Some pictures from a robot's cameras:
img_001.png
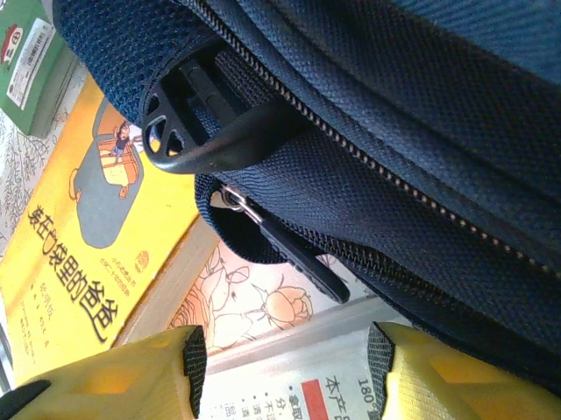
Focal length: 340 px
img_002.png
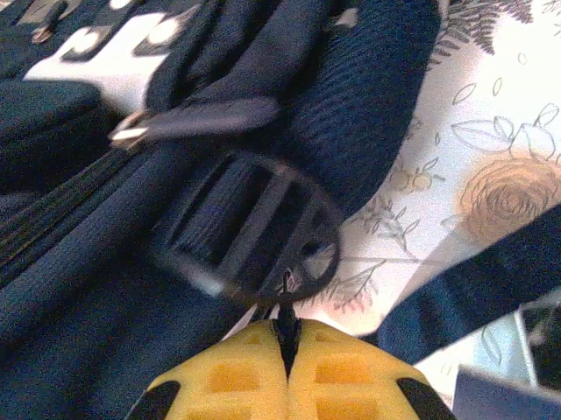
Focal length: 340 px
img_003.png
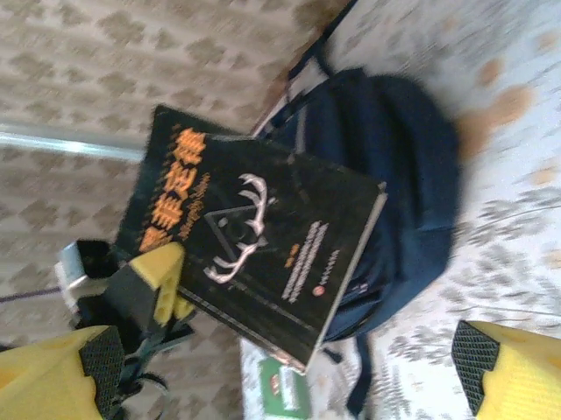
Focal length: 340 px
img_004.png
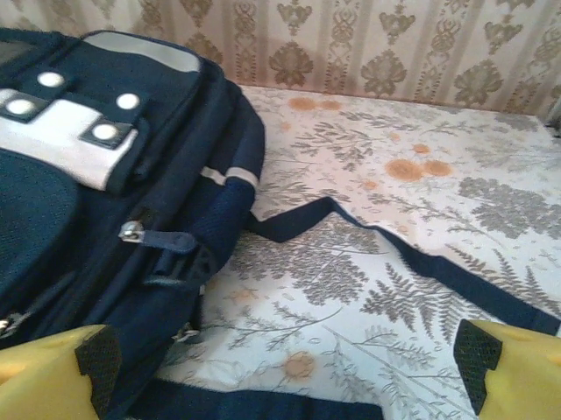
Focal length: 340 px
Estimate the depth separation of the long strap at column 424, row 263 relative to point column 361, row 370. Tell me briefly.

6.0 cm behind.

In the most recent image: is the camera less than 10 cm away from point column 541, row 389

Yes

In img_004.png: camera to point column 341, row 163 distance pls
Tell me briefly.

About 38.9 cm.

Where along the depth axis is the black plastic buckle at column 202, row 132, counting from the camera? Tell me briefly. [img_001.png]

Looks like 7.7 cm.

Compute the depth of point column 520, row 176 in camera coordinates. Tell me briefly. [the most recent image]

About 38.9 cm from the camera.

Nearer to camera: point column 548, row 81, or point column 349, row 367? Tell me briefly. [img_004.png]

Point column 349, row 367, it seems.

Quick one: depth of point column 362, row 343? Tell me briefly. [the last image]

23.9 cm from the camera.

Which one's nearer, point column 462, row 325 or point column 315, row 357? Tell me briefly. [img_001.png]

Point column 462, row 325, it seems.

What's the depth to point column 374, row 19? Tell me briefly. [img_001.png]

The camera is 5.9 cm from point column 374, row 19.

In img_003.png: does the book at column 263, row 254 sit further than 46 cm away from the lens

No

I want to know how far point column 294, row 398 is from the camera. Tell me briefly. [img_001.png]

It's roughly 10.9 cm from the lens.

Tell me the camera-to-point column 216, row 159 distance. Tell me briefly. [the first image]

7.1 cm, roughly.

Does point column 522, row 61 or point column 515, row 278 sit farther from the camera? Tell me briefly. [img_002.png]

Point column 522, row 61 is deeper.

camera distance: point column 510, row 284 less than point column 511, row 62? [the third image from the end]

Yes

